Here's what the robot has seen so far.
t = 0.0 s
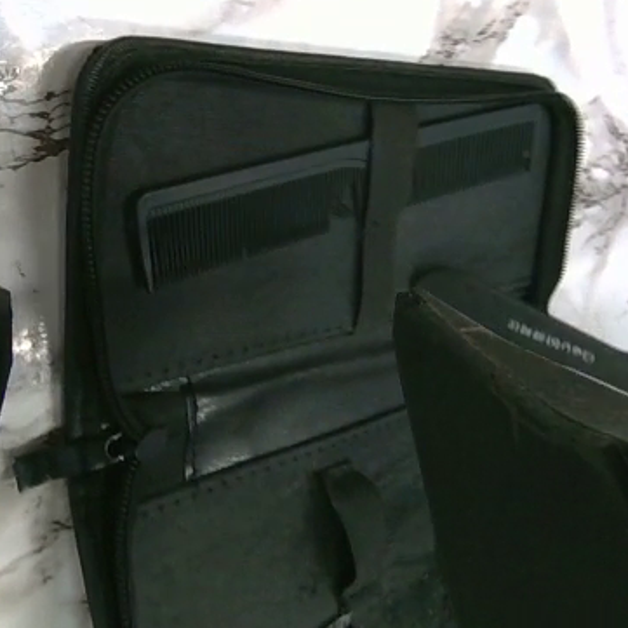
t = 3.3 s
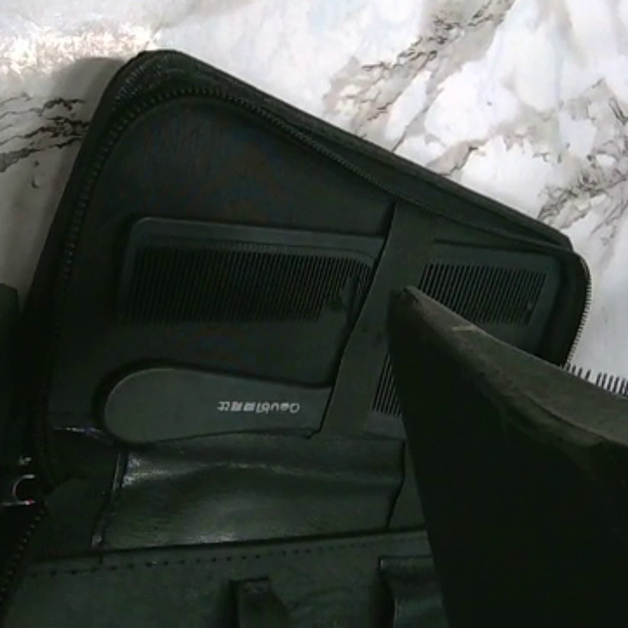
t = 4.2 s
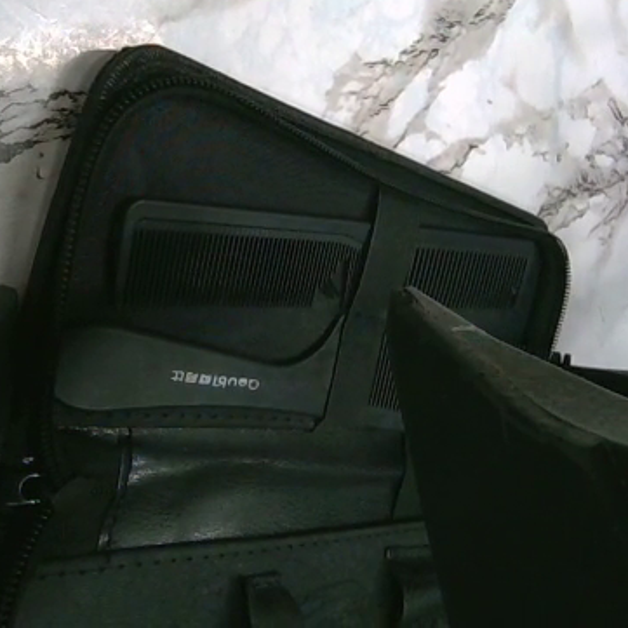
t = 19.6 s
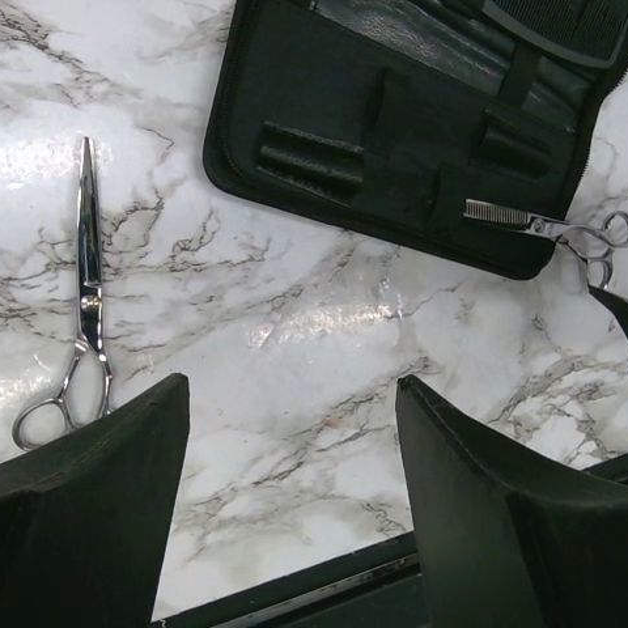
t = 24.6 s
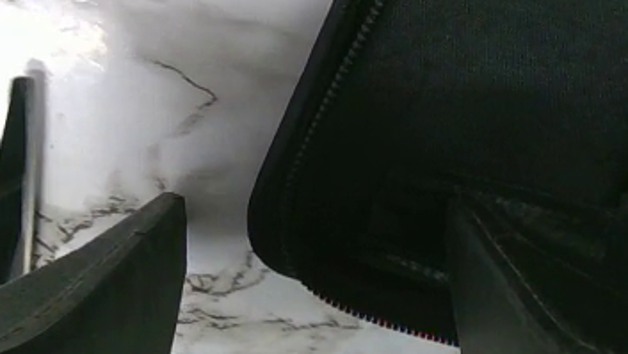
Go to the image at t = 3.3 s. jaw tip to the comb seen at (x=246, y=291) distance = 3.2 centimeters
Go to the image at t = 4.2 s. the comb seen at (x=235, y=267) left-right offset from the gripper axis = right: 0.7 centimeters
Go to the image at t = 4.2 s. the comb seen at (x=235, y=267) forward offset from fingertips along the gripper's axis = 2.3 centimeters
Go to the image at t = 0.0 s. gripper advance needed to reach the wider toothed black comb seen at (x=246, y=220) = 3.9 centimeters
